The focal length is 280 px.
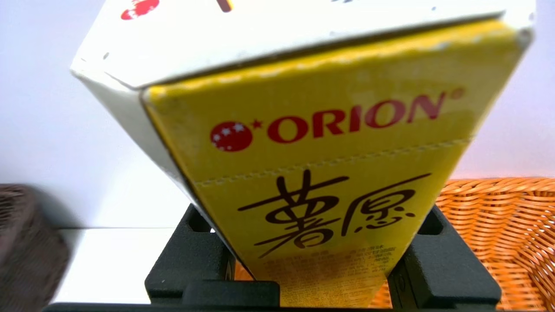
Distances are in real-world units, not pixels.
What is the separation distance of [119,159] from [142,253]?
14.3 centimetres

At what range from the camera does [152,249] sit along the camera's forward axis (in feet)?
1.126

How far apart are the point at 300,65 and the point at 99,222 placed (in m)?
0.423

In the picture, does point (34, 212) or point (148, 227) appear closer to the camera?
point (34, 212)

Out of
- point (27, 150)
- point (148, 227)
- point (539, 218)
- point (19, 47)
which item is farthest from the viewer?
point (148, 227)

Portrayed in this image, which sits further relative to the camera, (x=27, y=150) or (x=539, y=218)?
(x=27, y=150)

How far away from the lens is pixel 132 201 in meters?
0.318

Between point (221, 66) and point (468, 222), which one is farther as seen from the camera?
point (468, 222)

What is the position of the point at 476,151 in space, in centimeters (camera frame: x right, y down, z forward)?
(16.1, -0.5, 22.9)

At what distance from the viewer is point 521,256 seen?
0.257 metres

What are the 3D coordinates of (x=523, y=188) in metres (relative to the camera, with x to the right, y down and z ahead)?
(0.203, 0.025, 0.232)

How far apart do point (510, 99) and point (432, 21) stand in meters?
0.217

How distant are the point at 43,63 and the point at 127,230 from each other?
0.241m

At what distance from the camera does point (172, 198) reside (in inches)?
12.04

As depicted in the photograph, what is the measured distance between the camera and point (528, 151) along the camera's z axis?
0.221m

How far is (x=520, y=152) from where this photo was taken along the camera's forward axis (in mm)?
222

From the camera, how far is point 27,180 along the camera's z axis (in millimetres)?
298

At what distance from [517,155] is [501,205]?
1.81 inches

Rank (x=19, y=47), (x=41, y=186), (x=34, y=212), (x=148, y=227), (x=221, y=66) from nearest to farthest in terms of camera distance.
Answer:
(x=221, y=66) < (x=19, y=47) < (x=34, y=212) < (x=41, y=186) < (x=148, y=227)

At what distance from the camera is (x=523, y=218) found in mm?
242

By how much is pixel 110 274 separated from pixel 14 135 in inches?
7.19

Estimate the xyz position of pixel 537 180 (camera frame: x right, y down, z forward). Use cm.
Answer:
(21.8, 1.9, 23.7)

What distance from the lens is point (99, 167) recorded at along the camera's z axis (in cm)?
27.2
